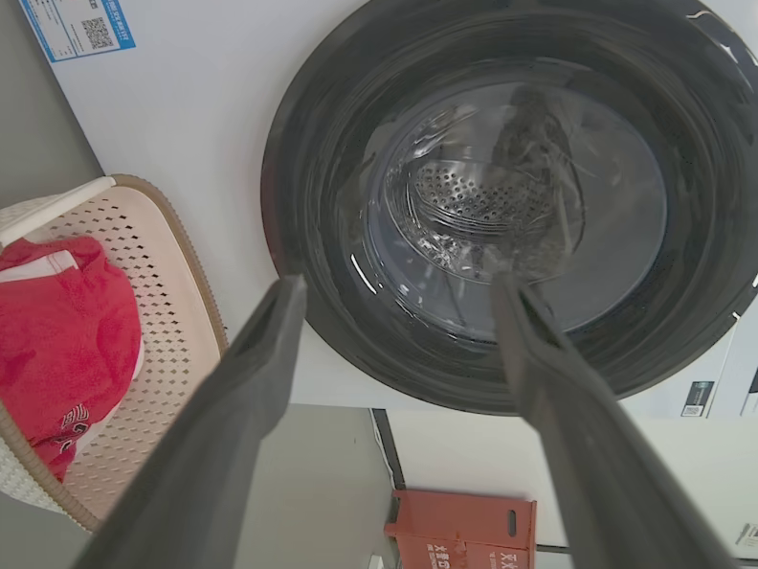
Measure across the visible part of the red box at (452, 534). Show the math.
True size ≈ 41.4 cm
Opposite edges: (386, 534), (533, 534)
Size in the image = 533 - 386 = 147 px
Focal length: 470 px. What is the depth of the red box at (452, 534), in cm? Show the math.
Distance = focal length × true size / size in the image = 470 × 41.4 / 147 = 132.4 cm
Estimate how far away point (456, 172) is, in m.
0.484
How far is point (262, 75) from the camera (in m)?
0.433
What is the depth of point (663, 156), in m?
0.415
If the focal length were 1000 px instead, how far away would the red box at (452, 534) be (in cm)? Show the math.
Distance = focal length × true size / size in the image = 1000 × 41.4 / 147 = 281.6 cm
